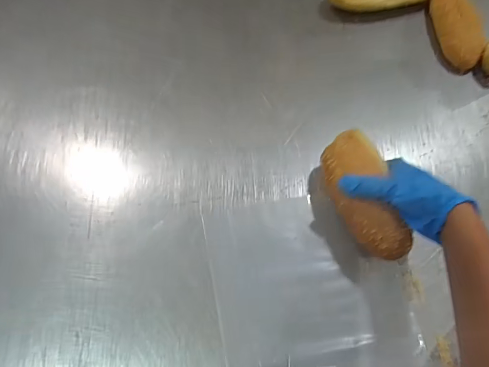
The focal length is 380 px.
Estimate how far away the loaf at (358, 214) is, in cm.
44.8
